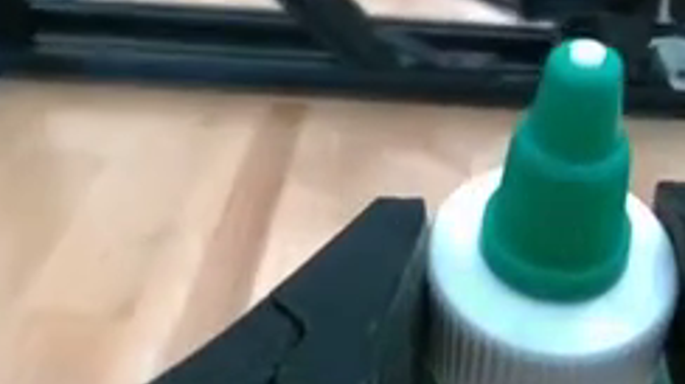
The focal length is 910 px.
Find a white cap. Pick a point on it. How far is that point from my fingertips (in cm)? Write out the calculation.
Where the fingertips would meet: at (541, 218), depth ≈ 10.9 cm
White cap: at (546, 365), depth ≈ 8.5 cm
Forward = object depth − fingertip depth = 8.5 − 10.9 = -2.4 cm
Right of the fingertips ≈ -0.2 cm
Down from the fingertips ≈ 1.0 cm
Distance = √(forward² + right² + down²) = √((-2.4)² + (-0.2)² + 1.0²) = 2.6 cm
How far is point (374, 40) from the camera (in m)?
0.521
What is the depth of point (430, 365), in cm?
9.4
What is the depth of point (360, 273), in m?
0.080
